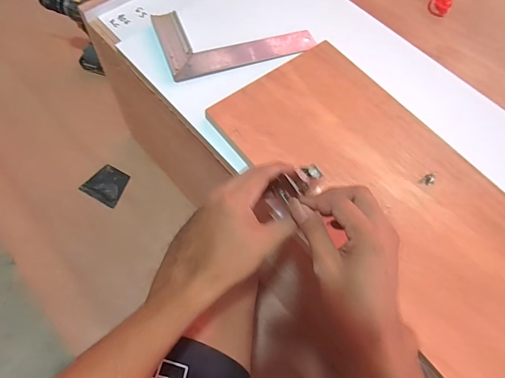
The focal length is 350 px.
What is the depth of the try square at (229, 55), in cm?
57.6
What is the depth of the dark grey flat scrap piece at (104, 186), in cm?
88.7
